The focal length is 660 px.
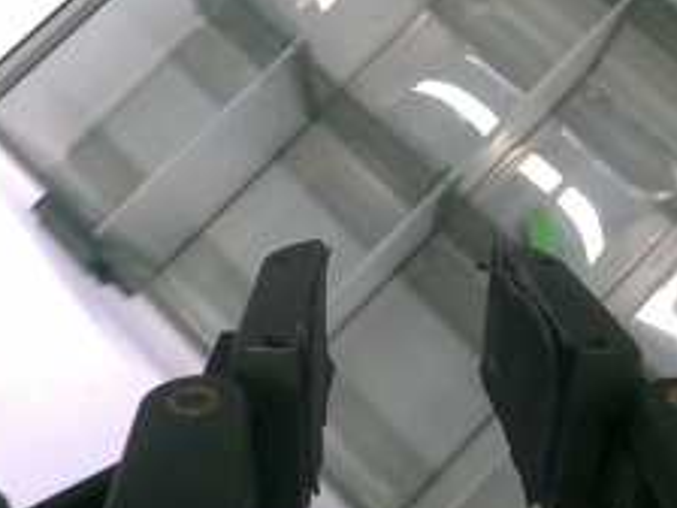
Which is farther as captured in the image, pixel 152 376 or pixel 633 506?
pixel 152 376

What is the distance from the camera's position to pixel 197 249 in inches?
7.42

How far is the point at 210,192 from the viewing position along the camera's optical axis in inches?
6.91

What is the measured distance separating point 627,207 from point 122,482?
6.32 inches

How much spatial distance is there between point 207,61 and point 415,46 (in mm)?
62

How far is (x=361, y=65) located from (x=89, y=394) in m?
0.12

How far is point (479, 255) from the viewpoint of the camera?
18.0 cm

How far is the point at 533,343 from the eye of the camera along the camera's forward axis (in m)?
0.08

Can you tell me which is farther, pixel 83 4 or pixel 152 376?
pixel 152 376

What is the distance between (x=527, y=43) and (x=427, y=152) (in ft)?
0.15

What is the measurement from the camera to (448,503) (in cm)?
16.7

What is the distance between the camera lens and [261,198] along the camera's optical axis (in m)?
0.19

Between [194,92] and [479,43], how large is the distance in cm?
8.5

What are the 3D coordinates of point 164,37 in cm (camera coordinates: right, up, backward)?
(-5.2, 6.5, -20.0)

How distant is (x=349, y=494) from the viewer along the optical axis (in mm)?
161

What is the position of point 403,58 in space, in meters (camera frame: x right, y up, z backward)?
(0.019, 0.057, -0.195)

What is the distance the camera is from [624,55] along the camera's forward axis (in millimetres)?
189

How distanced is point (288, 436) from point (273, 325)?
0.01 m

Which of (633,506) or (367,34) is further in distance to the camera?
(367,34)

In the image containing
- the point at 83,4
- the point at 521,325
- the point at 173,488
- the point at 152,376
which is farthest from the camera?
the point at 152,376

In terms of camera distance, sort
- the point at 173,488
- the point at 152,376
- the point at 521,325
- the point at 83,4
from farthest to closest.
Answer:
the point at 152,376 → the point at 83,4 → the point at 521,325 → the point at 173,488

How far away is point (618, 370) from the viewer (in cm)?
7.0

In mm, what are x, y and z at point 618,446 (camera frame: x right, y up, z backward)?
(30, -21, -69)
